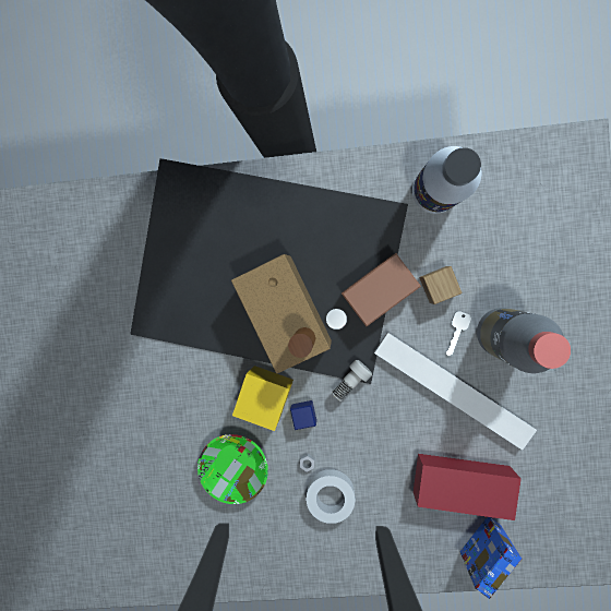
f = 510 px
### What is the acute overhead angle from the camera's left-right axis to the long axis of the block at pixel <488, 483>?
6 deg

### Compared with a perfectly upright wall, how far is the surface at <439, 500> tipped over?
90 deg

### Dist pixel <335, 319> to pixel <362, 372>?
6.7 cm

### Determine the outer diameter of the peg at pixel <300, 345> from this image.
2.2 cm

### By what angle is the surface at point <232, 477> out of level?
1 deg

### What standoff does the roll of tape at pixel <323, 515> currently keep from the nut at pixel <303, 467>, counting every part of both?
0.9 cm

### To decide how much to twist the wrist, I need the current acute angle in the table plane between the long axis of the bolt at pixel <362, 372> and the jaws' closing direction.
49 deg

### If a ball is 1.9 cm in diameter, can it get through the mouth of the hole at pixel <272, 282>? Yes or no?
no

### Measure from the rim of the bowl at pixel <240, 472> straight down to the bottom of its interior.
1.5 cm

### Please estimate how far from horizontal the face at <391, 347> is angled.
0 deg

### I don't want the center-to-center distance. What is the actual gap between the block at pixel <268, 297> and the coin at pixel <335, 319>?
0.4 cm

